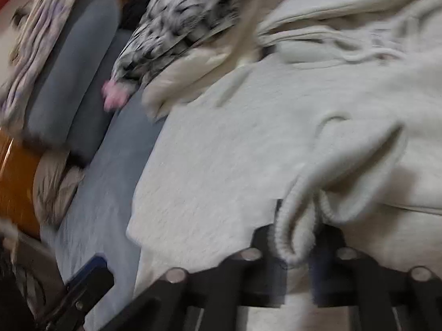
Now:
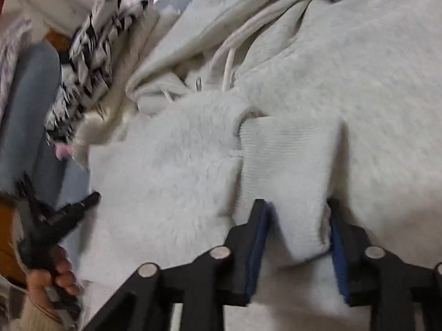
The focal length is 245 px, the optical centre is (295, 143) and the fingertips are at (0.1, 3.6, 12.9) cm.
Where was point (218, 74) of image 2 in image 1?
[400, 34]
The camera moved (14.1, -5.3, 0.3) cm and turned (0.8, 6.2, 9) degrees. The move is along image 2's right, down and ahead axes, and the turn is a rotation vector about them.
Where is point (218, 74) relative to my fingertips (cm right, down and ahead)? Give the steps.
Same point in image 1: (400, 34)
Lens distortion: too large to triangulate
Depth by eye ≈ 22.6 cm
Right of the camera ≈ -7.7 cm
Down from the camera ≈ -6.8 cm
Offset = (right, down, depth) - fingertips = (-7.7, -6.8, 22.6) - (0.1, 3.6, 12.9) = (-7.8, -10.4, 9.7) cm
Between the fingers? no
